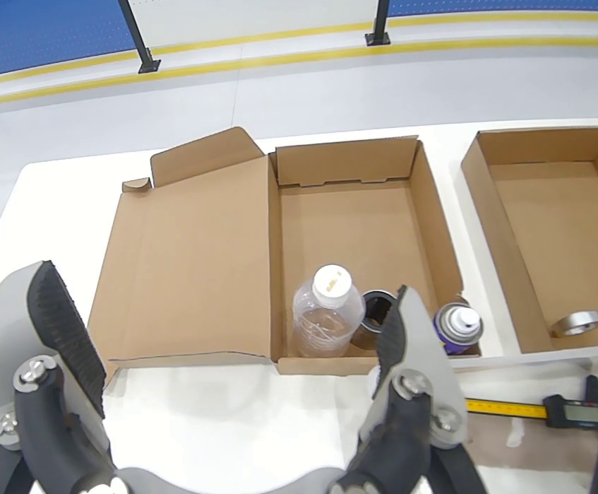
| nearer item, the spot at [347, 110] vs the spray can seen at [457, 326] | The spray can seen at [457, 326]. |
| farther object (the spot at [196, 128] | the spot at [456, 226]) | The spot at [196, 128]. |
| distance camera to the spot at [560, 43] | 7.1 ft. |
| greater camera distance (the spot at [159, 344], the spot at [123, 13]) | The spot at [123, 13]. |
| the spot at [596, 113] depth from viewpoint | 6.1 ft. |
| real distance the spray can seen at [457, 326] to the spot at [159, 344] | 1.1 ft. |
